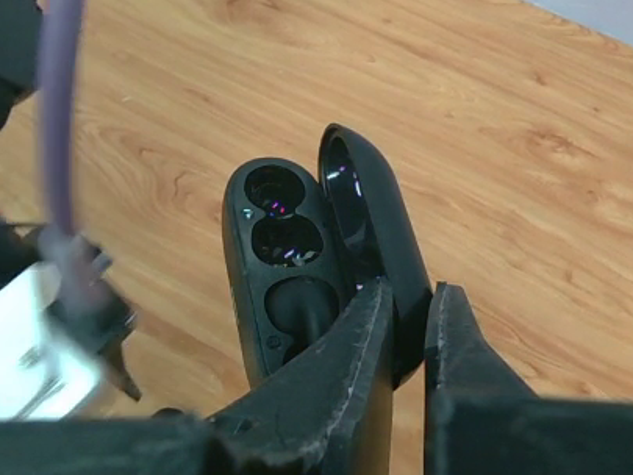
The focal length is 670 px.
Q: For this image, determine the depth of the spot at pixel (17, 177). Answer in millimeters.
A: The spot at pixel (17, 177) sits about 536 mm away.
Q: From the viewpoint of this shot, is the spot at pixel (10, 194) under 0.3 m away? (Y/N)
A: N.
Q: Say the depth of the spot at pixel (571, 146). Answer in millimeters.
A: Somewhere near 523 mm.
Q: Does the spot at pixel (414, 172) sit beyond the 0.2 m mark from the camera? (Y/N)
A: Y.
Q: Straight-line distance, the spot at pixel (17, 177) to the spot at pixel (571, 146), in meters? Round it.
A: I get 0.43 m.
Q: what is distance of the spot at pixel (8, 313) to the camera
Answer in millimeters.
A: It's 222 mm away.
